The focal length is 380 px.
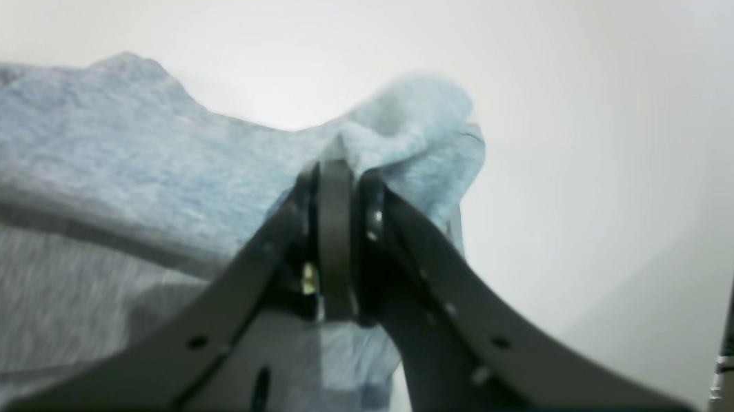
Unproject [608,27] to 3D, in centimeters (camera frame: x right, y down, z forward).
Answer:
(18.2, -13.4, 28.1)

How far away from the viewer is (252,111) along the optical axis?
0.624 ft

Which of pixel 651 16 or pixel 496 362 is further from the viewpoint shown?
pixel 651 16

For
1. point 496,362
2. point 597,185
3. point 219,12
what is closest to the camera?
point 496,362

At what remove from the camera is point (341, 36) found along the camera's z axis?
0.677ft

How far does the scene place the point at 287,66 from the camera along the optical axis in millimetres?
196

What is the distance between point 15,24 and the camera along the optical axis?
157mm

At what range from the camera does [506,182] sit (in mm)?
246

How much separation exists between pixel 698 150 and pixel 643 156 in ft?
0.25

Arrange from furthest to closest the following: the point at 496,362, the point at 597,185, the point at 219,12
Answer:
the point at 597,185
the point at 219,12
the point at 496,362

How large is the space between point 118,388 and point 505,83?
255mm

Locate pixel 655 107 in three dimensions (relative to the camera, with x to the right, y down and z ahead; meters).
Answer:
(0.232, -0.080, 0.299)

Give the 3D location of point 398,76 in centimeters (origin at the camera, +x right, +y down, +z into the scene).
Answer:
(1.8, -7.4, 21.7)

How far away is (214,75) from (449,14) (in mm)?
143

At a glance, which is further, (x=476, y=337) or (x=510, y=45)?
(x=510, y=45)

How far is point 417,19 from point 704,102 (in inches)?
11.30

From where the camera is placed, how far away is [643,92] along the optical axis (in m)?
0.29

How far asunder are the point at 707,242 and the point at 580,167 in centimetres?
16.8

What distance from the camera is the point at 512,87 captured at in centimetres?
24.8

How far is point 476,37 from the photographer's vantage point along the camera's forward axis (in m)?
0.24

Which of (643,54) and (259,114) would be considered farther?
(643,54)

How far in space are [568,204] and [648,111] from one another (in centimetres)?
11.5

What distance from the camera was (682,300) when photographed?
313 mm
